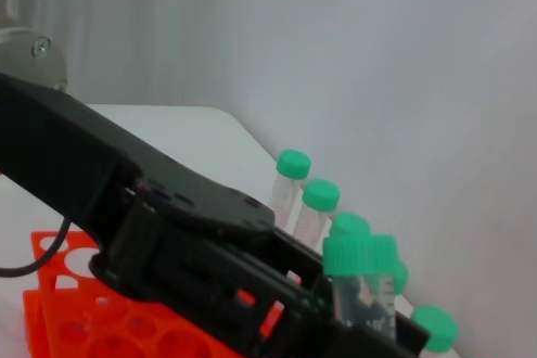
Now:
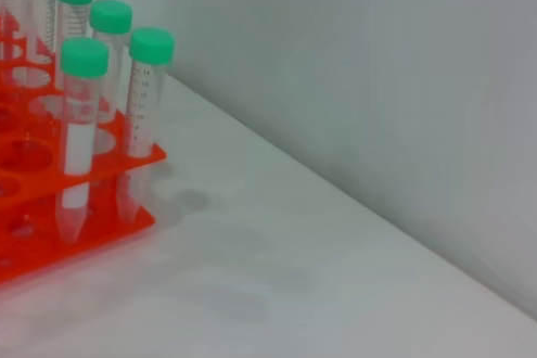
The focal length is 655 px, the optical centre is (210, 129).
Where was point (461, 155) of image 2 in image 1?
out of view
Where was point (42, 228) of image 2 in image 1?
out of view
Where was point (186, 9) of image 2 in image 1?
[465, 264]
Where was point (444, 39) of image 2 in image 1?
out of view
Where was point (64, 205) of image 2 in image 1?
out of view
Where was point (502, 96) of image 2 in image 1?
out of view
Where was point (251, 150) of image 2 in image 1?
out of view
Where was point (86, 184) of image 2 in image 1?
out of view
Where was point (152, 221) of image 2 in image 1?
out of view
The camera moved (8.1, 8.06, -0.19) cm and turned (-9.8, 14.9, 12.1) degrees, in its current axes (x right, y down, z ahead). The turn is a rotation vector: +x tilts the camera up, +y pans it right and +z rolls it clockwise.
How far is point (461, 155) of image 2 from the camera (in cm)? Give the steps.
Match in image 1: out of view, so can't triangulate
Estimated depth ≈ 38.5 cm
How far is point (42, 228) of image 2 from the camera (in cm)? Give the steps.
Match in image 1: out of view, so can't triangulate
Estimated depth ≈ 34.4 cm
